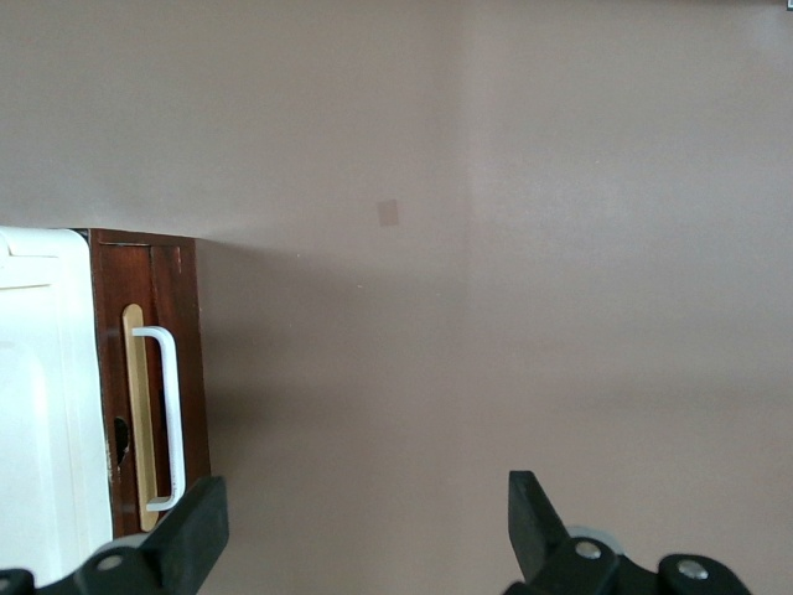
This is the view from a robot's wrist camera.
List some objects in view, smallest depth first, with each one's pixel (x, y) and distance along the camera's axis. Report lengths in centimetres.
1. white plastic container: [55, 497], 32.1 cm
2. brown wooden cabinet: [157, 274], 47.0 cm

